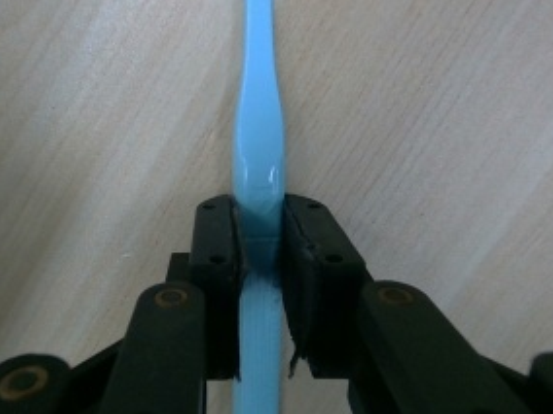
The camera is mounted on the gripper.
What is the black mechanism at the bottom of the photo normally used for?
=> Gripping and holding objects
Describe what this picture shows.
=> A black gripper holds a long, slim light-blue object, which looks like a handle, above a pale wood-grain surface.
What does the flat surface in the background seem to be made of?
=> Wood, or a wood-look material
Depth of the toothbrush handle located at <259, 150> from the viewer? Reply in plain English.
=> I'd estimate 8.4 centimetres.
